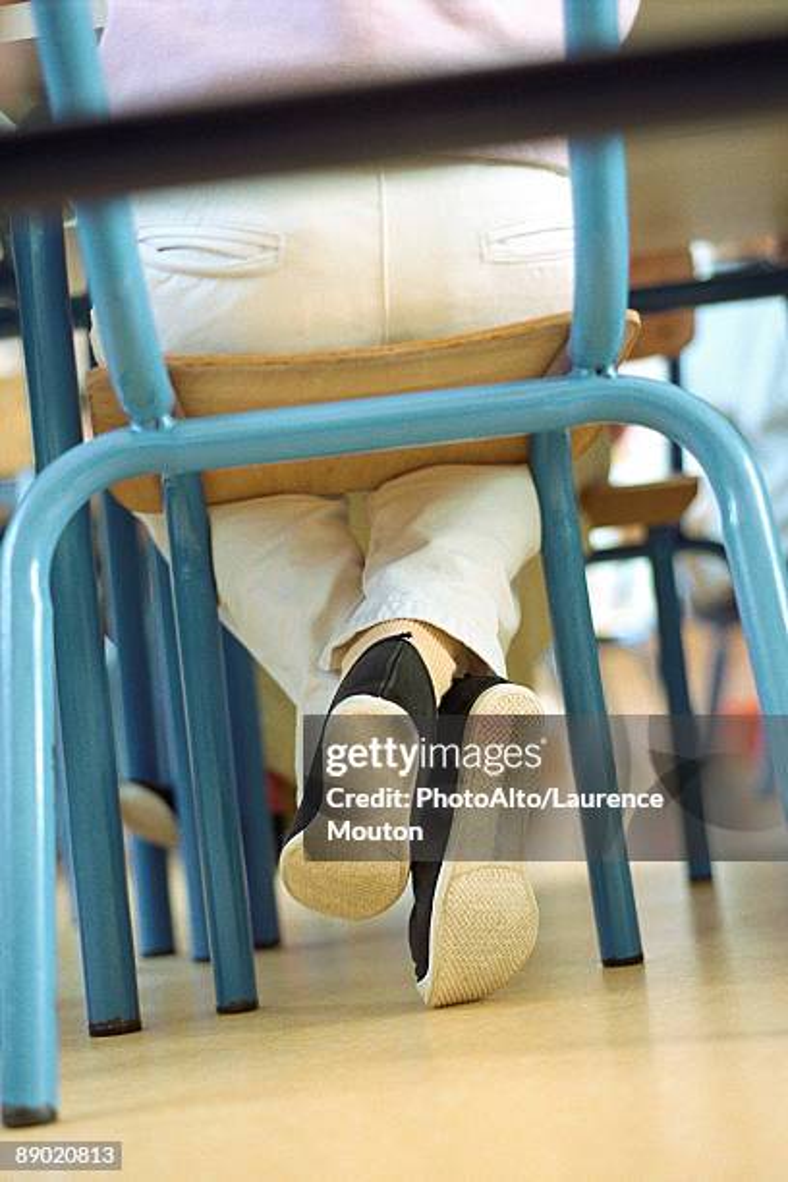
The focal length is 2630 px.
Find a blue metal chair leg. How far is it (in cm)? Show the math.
Pixel: (78, 642)
Endpoints: (37, 219), (118, 1030)
Size in the image = √((118 − 37)² + (1030 − 219)²) = 815 px
Physical size ≈ 54.8 cm
Distance = focal length × physical size ÷ size in the image = 2630 × 54.8 ÷ 815 = 176.8 cm
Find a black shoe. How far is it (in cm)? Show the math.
Pixel: (464, 862)
Endpoints: (460, 1001), (487, 676)
Size in the image = √((487 − 460)² + (1001 − 676)²) = 326 px
Physical size ≈ 19.8 cm
Distance = focal length × physical size ÷ size in the image = 2630 × 19.8 ÷ 326 = 159.7 cm
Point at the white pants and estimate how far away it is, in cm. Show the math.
Pixel: (362, 300)
Endpoints: (323, 709), (362, 168)
Size in the image = √((362 − 323)² + (709 − 168)²) = 542 px
Physical size ≈ 34.5 cm
Distance = focal length × physical size ÷ size in the image = 2630 × 34.5 ÷ 542 = 167.4 cm
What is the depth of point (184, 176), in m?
0.948
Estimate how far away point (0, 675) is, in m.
1.439
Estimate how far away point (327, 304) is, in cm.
164.8
